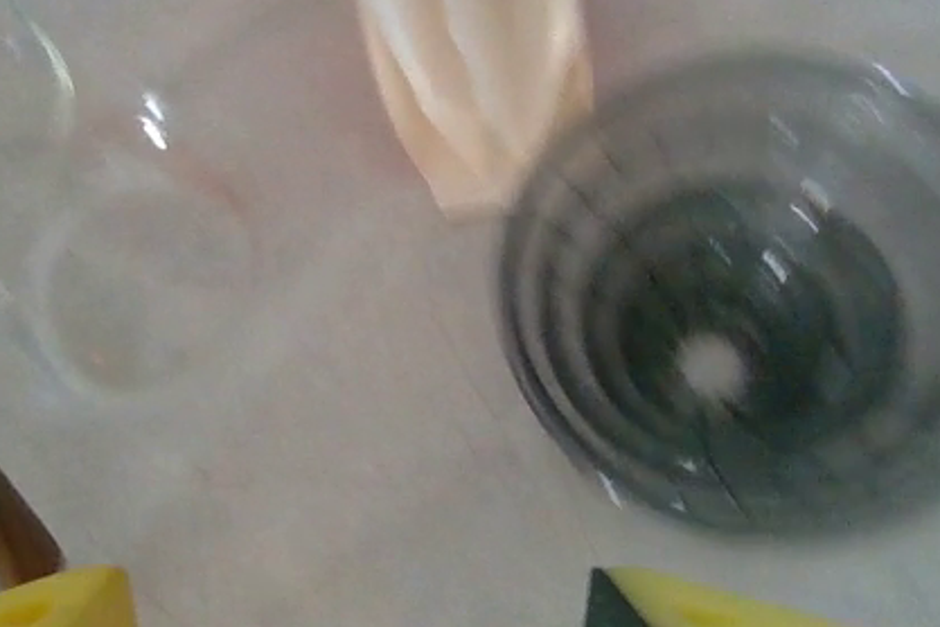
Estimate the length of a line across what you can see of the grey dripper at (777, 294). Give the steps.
Physical span ≈ 10.3 cm
Endpoints: (777, 50), (777, 533)
Span in the image = 533 - 50 = 483 px
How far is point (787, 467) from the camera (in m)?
0.190
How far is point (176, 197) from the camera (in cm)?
32.3
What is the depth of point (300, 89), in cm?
32.4
